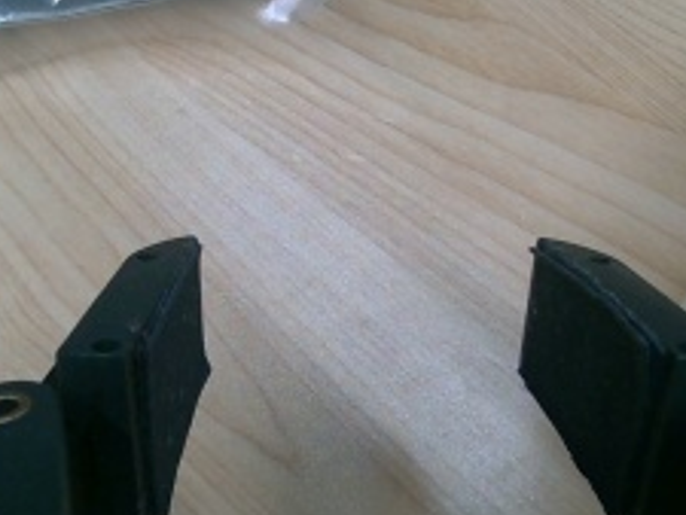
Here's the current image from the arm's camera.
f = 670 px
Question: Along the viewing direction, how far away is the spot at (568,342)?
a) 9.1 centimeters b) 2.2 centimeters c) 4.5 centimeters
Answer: a)

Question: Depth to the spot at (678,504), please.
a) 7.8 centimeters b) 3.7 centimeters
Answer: a)

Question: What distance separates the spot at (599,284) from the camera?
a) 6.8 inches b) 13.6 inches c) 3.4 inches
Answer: c)

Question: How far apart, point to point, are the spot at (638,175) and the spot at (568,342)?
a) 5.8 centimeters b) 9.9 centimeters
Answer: b)

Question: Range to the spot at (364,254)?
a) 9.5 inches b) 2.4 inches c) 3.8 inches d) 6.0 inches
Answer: d)

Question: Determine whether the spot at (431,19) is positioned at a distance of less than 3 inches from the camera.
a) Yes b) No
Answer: b)

